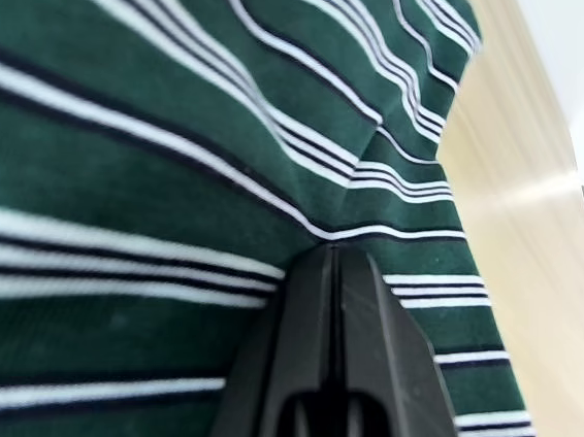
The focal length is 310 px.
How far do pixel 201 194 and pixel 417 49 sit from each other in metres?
0.130

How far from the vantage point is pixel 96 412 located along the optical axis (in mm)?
61

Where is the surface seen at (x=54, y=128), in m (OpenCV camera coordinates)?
(-0.046, -0.018, 0.063)

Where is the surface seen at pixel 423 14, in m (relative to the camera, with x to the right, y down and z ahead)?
(0.063, -0.097, 0.150)

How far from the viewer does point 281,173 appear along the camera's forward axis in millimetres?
87

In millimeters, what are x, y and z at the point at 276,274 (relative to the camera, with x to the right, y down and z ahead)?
(-4, 15, 82)

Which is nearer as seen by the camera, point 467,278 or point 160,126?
point 160,126

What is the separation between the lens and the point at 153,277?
7.0cm

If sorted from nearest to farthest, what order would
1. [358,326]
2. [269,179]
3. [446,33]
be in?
[358,326] < [269,179] < [446,33]

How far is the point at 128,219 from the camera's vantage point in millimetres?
68

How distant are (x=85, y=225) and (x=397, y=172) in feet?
0.341

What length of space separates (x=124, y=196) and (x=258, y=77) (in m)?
0.051

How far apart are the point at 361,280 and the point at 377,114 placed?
0.239ft

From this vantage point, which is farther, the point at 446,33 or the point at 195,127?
the point at 446,33

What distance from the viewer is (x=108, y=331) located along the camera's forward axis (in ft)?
0.214

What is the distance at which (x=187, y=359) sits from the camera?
0.234ft

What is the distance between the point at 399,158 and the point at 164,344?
10.6 centimetres

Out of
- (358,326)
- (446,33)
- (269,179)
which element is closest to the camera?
(358,326)

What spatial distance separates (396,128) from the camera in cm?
12.9

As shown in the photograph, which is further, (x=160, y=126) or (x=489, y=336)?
(x=489, y=336)

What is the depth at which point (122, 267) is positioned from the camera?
68 mm

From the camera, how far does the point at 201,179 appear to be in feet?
0.243

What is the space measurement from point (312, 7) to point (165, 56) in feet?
0.180
